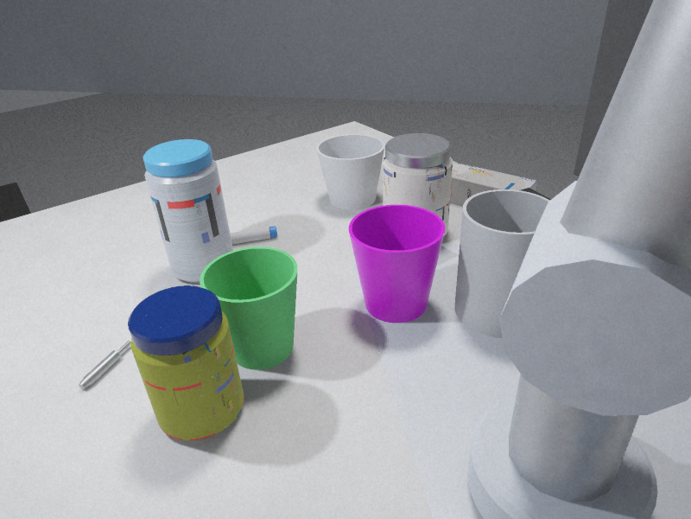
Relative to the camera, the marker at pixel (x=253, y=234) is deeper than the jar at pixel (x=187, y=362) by 11.1 inches.
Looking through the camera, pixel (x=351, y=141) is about 28.5 inches away.
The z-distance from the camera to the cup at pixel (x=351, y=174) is 26.2 inches.
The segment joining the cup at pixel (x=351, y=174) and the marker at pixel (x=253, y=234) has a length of 5.7 inches.
